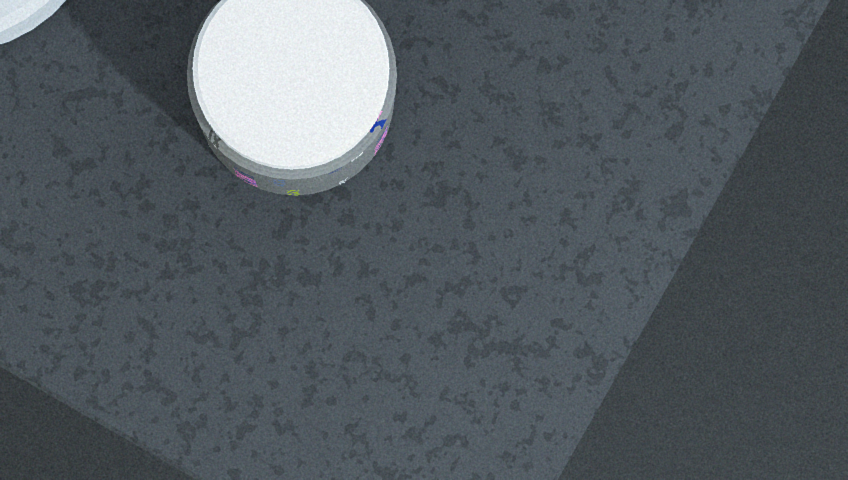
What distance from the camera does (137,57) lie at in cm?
116.8

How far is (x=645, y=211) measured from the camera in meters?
1.168

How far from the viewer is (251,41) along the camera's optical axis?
3.523ft

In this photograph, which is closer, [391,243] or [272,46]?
[272,46]

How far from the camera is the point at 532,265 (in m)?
1.166

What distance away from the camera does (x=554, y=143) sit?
1.169m

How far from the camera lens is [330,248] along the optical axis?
45.82 inches

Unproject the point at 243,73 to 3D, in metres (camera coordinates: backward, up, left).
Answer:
(-1.073, 0.062, 0.067)

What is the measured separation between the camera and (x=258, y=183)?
1134 millimetres

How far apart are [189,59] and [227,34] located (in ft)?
0.084

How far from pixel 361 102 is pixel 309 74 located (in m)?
0.022

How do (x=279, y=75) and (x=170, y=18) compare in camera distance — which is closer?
(x=279, y=75)

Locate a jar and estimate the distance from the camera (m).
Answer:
(293, 90), 1.073 m

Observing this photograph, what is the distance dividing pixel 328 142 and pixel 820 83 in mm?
817

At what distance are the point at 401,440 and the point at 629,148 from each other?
15.1 centimetres

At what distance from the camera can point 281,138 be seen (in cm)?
107.1

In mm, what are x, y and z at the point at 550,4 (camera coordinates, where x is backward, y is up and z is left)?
(-1174, 96, -52)

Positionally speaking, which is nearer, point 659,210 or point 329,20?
point 329,20
